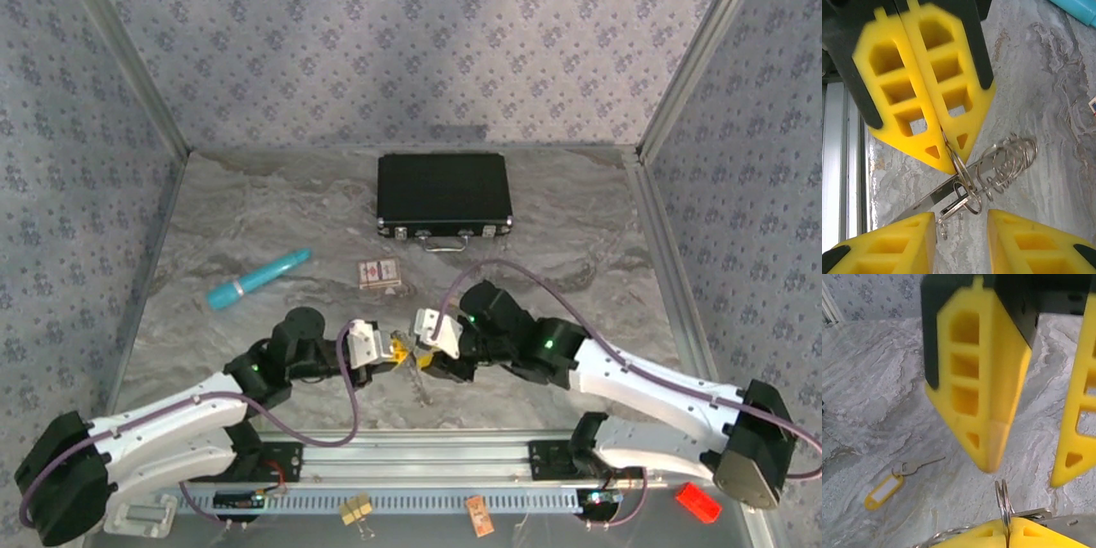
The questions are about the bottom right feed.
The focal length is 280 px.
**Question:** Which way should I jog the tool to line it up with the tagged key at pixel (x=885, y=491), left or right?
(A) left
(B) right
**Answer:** A

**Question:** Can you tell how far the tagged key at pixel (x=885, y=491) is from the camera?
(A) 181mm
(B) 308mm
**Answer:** B

